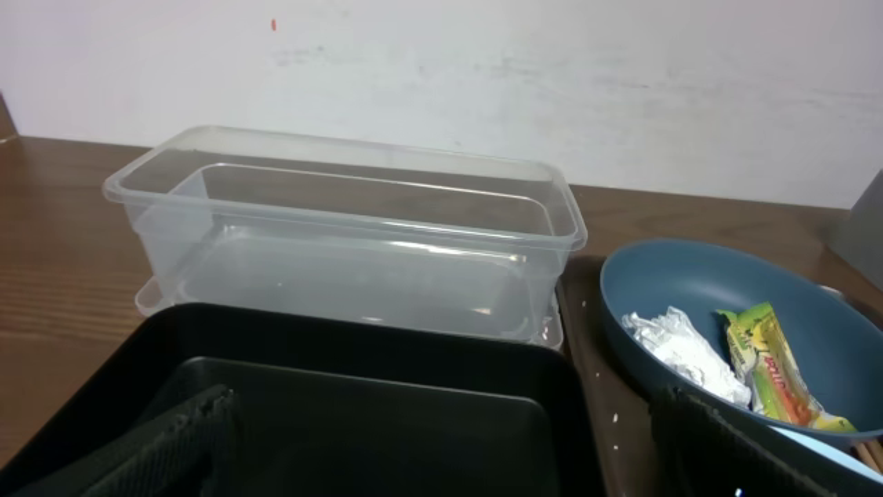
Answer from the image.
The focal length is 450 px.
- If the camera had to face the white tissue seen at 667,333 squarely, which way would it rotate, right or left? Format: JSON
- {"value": "right"}
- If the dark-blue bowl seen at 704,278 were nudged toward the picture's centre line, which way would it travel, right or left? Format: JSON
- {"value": "left"}
